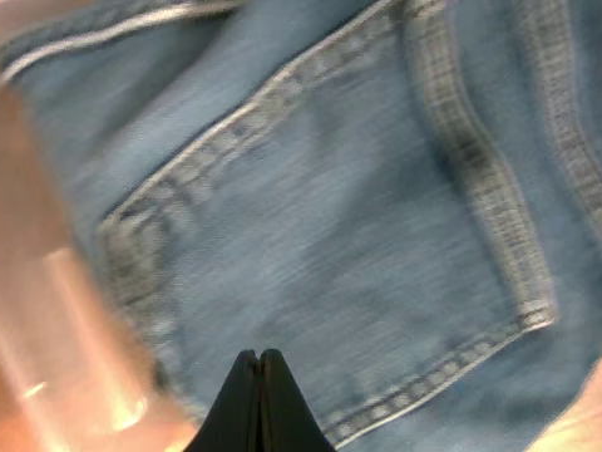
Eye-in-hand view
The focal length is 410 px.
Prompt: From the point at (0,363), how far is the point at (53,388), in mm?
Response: ~41 mm

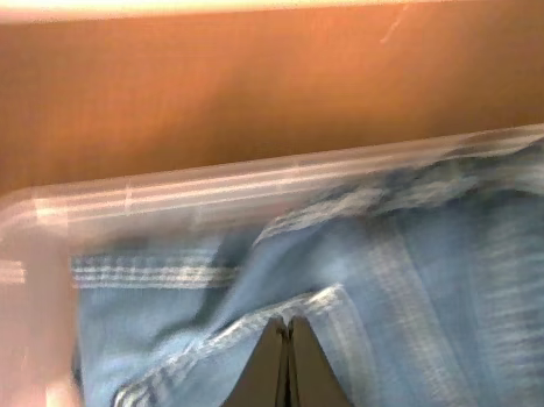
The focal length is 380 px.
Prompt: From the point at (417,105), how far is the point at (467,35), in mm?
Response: ~79 mm

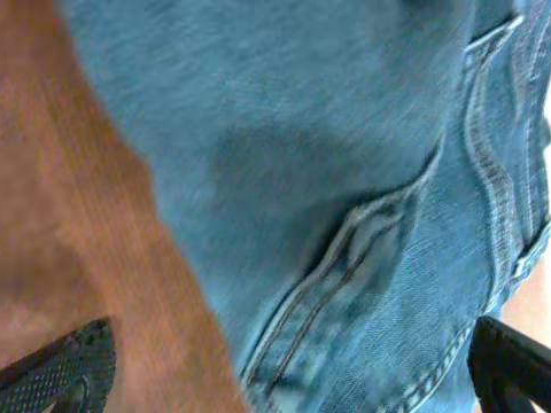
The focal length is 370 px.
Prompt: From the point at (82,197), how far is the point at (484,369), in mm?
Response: ~109 mm

